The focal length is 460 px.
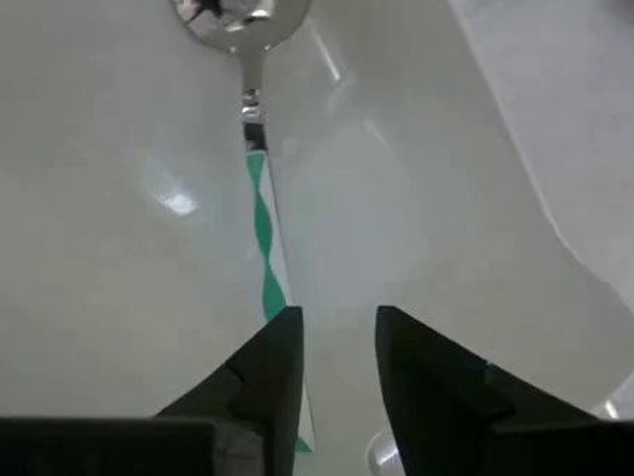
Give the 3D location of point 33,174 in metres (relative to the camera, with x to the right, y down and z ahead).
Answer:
(-0.093, -0.021, 0.145)

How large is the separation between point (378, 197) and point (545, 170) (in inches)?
2.92

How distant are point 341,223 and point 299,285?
0.03m

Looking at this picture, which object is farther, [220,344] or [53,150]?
[220,344]

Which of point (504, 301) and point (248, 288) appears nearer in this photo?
point (248, 288)

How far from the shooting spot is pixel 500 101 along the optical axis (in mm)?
178

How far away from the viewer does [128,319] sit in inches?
7.00

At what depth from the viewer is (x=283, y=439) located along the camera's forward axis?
0.227 feet

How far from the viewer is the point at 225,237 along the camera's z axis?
0.17 meters

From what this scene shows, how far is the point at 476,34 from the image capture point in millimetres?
164

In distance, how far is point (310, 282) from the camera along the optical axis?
0.631 feet

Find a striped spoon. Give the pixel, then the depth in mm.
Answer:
(252,129), 159 mm

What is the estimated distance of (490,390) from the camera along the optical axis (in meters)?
0.07

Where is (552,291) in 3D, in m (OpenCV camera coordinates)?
(0.116, 0.026, 0.230)

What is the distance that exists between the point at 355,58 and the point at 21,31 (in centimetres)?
10.3

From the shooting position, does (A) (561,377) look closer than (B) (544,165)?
No

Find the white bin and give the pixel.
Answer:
[53, 187]

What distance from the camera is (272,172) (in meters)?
0.17

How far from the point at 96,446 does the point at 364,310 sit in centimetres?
17.7
